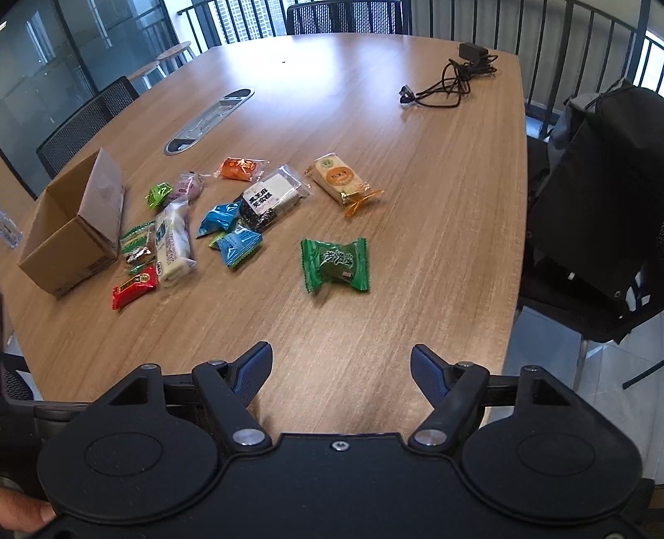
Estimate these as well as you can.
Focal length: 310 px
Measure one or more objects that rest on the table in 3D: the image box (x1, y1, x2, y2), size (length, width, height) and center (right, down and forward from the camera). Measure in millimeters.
green snack packet: [301, 238, 369, 292]; [61, 50, 35]; [4, -4, 293] mm
yellow snack packet: [305, 153, 384, 217]; [96, 45, 24]; [10, -101, 361] mm

